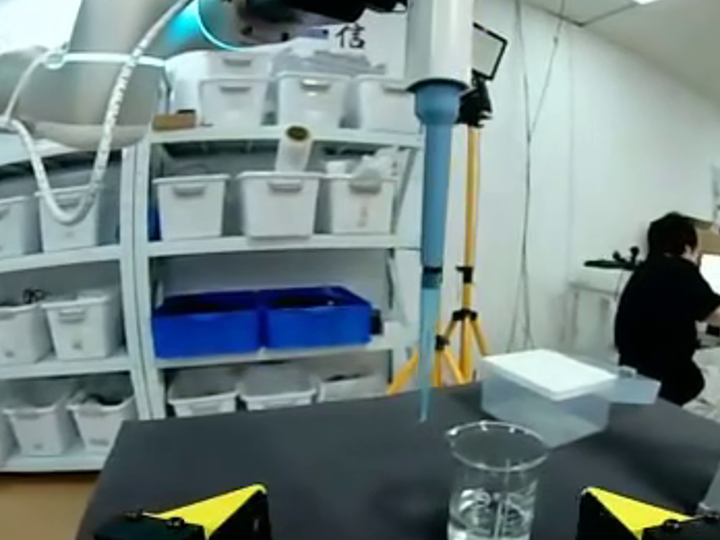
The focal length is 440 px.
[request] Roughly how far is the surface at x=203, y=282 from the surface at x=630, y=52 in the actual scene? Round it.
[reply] Around 344 cm.
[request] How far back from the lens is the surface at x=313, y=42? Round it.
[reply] Around 209 cm.
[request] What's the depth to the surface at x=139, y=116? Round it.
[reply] The camera is 33 cm from the surface at x=139, y=116.
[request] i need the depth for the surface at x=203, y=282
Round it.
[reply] Roughly 207 cm from the viewpoint.
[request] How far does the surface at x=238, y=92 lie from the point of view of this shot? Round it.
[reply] 161 cm.
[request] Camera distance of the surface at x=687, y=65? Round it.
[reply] Looks like 261 cm.
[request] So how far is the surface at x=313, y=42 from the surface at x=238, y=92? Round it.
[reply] 72 cm
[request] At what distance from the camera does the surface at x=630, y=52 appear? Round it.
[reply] It's roughly 270 cm from the lens.
